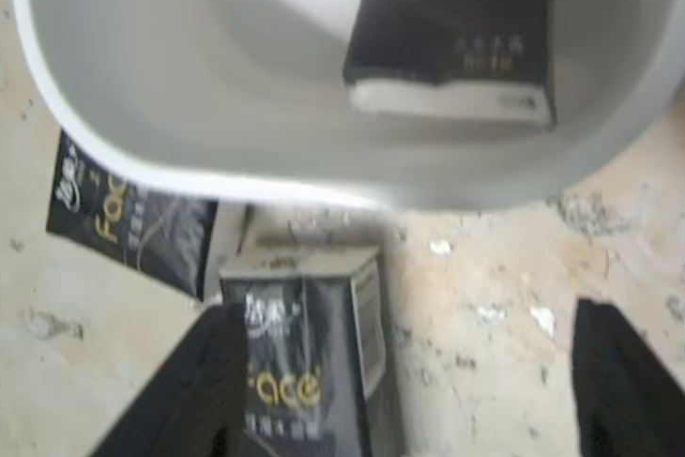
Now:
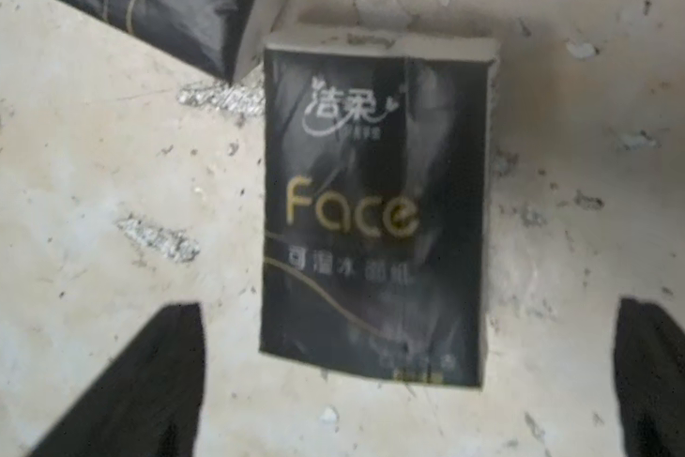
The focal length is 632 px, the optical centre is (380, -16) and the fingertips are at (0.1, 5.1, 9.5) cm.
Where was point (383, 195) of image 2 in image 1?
[296, 374]
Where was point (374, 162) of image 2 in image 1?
[289, 351]
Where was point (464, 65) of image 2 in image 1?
[336, 278]
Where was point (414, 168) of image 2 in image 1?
[313, 353]
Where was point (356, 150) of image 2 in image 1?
[277, 343]
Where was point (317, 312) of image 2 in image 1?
out of view
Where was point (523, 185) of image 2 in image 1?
[418, 353]
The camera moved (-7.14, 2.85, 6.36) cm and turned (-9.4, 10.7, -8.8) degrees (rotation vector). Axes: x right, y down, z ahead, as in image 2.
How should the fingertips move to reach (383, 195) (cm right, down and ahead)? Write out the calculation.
Same point in image 1: (296, 374)
Lens distortion: small
Corrected for the turn = (296, 374) rotated by (9.4, -10.7, 8.8) degrees = (133, 233)
Shift in x = 133 - 383 = -250 px
Pixels from centre = 133 - 380 = -247 px
Depth = (focal length * move right - pixels from centre * move ahead) / shift = (632 * (-7.14) - (-247) * 6.36) / (-250) = (-4512.48 - (-1570.92)) / (-250) = -2941.56 / (-250) = 11.8 cm
Right of the camera ~ 0.1 cm
Down from the camera ~ 3.7 cm
Offset = (right, down, depth) - fingertips = (0.1, 3.7, 11.8) - (0.1, 5.1, 9.5) = (0.0, -1.4, 2.3) cm
Between the fingers? no
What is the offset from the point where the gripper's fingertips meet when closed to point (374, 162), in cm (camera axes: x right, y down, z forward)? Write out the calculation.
Same point in image 1: (289, 351)
Lens distortion: small
Corrected for the turn = (289, 351) rotated by (9.4, -10.7, 8.8) degrees = (129, 212)
Shift in x = 129 - 374 = -245 px
Pixels from centre = 129 - 380 = -251 px
Depth = (focal length * move right - pixels from centre * move ahead) / shift = (632 * (-7.14) - (-251) * 6.36) / (-245) = (-4512.48 - (-1596.36)) / (-245) = -2916.12 / (-245) = 11.9 cm
Right of the camera ~ -0.1 cm
Down from the camera ~ 3.1 cm
Offset = (right, down, depth) - fingertips = (-0.1, 3.1, 11.9) - (0.1, 5.1, 9.5) = (-0.2, -2.0, 2.4) cm
Between the fingers? no
